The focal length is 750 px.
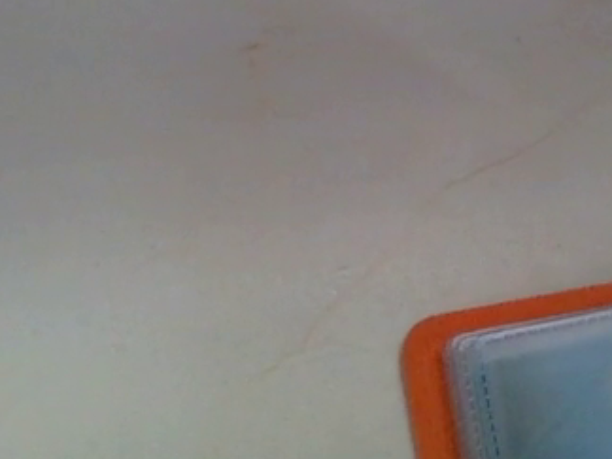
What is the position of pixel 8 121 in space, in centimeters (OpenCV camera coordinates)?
(-5.3, -1.9, 14.0)

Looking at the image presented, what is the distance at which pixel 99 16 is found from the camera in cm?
14.3

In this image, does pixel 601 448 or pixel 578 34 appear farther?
pixel 578 34

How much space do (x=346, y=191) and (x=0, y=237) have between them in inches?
2.43

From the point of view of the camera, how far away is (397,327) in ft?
0.45

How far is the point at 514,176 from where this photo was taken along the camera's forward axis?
0.14 meters

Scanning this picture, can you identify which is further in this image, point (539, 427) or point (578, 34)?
point (578, 34)

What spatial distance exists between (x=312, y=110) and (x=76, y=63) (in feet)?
0.14

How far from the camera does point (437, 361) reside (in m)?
0.14

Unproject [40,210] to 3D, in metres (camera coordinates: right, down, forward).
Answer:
(-0.047, -0.003, 0.137)

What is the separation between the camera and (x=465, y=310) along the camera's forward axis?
5.38 inches

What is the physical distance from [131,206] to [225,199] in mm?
17

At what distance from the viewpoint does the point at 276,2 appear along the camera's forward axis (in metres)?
0.15

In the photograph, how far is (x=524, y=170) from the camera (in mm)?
142

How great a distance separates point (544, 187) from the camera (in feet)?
0.47

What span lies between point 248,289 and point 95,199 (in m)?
0.03

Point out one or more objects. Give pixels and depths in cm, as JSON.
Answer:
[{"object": "table", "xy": [250, 85], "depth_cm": 14.3}]
